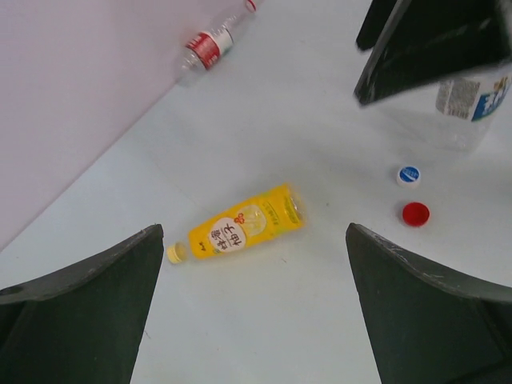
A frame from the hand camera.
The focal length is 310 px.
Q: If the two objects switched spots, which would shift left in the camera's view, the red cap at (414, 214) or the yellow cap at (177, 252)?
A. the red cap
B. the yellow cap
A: A
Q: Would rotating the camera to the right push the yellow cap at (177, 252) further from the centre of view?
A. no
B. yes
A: B
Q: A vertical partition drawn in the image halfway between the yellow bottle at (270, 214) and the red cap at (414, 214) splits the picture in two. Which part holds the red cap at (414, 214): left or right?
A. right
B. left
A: A
